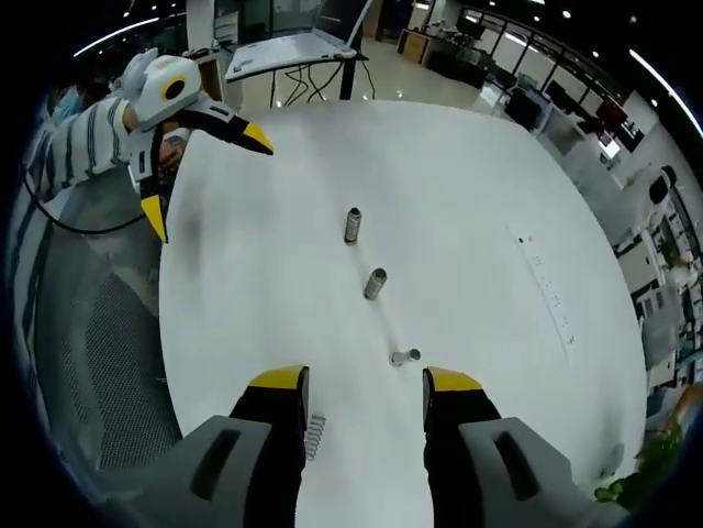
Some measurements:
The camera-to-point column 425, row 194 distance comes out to 36 centimeters.
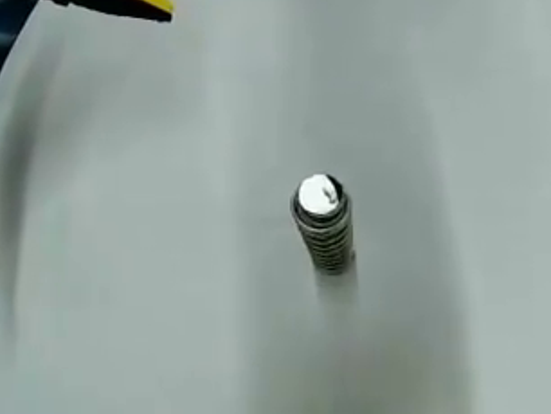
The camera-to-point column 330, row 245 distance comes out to 11 centimeters.
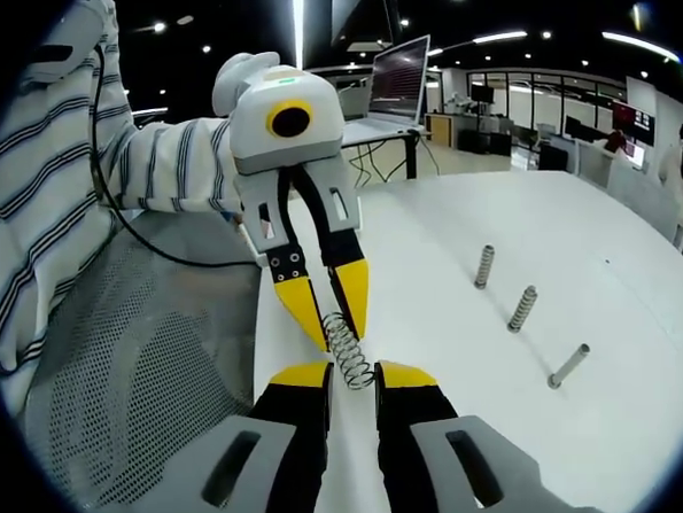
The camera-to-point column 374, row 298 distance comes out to 28 centimeters.
